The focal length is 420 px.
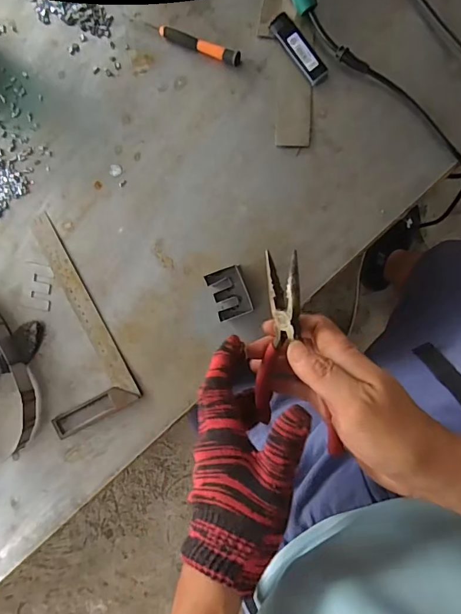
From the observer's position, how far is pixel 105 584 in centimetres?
134.1

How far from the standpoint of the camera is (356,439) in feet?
0.882

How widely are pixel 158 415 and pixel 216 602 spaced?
0.250 m

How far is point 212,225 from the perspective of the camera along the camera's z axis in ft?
1.586

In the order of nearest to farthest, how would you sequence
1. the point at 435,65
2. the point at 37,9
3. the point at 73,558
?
the point at 435,65 → the point at 37,9 → the point at 73,558

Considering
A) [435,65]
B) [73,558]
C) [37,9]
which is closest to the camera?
[435,65]

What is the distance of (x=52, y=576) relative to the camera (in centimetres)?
137.1

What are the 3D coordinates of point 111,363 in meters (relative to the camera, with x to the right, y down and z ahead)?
(-0.141, 0.067, 0.506)

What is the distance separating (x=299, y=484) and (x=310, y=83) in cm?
42.2

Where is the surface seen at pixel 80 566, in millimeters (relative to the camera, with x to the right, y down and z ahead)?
(-479, 826, 1365)

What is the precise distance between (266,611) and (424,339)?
34.9 cm

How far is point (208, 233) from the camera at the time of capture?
0.485m

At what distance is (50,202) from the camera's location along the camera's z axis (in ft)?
1.674

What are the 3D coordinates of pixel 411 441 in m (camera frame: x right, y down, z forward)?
(0.110, 0.082, 0.258)

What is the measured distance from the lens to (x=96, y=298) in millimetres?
506

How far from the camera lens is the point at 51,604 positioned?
1.375 m

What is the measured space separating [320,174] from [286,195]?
0.043 meters

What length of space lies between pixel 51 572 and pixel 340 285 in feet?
4.207

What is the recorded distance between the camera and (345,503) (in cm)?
39.3

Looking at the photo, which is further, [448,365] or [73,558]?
[73,558]

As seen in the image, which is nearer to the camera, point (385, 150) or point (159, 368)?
point (385, 150)

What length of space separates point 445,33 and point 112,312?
18.49 inches
